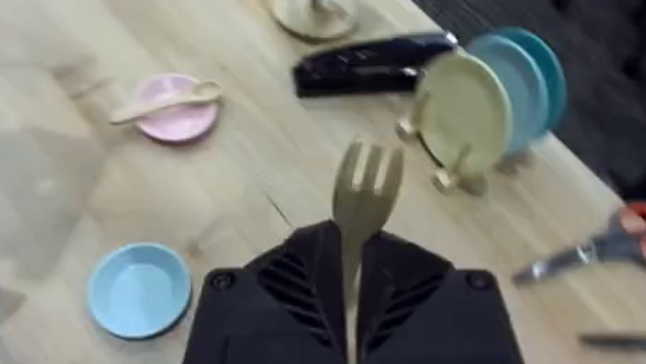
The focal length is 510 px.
- Could you estimate how far the black stapler at (x=373, y=66) is from the camera?
- 53.4 cm
- The pink plate — depth?
- 49.6 cm
- How long is the black stapler at (x=373, y=66) at its longest point?
- 14.4 cm
